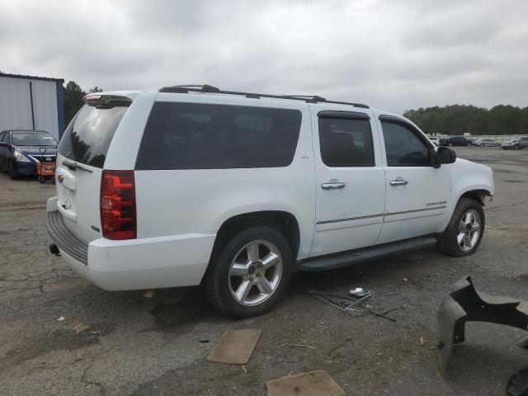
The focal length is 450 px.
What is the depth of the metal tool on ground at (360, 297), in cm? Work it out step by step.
Edges: (345, 307), (370, 307)
Physical size ~ 24.0 cm
Size in pixels = 370 - 345 = 25 px
Depth = focal length * physical size / size in pixels = 450 * 24.0 / 25 = 432.0 cm
